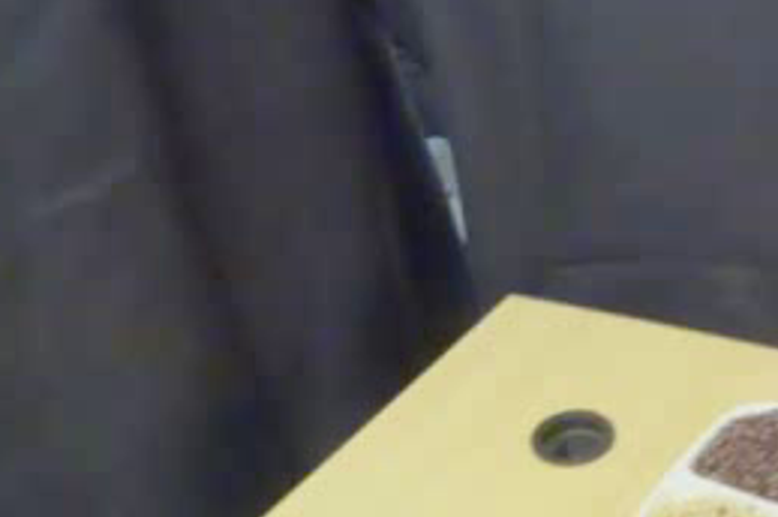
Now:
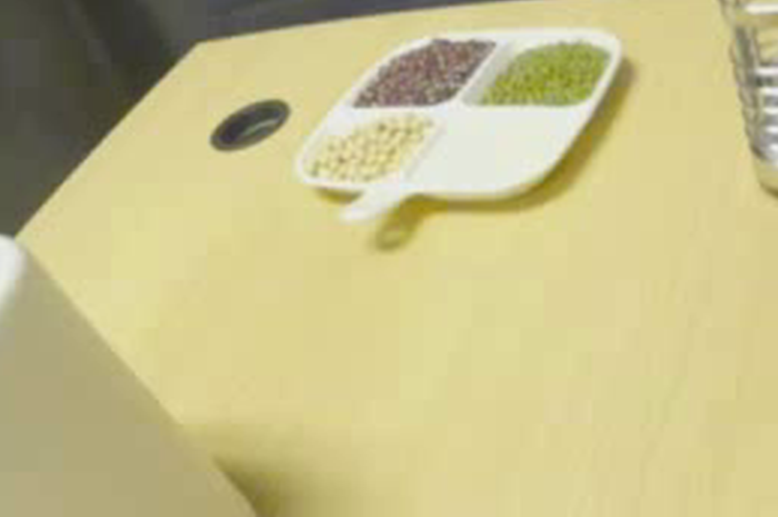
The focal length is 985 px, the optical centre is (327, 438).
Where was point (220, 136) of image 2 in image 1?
[540, 438]
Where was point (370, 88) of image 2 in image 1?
[710, 453]
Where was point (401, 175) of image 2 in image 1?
out of view
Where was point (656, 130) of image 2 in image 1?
out of view
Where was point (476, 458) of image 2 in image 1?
out of view
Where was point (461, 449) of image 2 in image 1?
out of view
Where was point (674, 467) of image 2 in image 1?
out of view
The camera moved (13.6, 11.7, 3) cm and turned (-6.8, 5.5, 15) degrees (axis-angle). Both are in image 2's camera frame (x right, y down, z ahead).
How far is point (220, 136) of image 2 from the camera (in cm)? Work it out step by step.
Same point in image 1: (540, 438)
Lens distortion: too large to triangulate
Estimated depth ~ 60.8 cm
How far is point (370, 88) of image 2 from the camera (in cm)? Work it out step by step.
Same point in image 1: (710, 453)
Lens distortion: too large to triangulate
Estimated depth ~ 53.8 cm
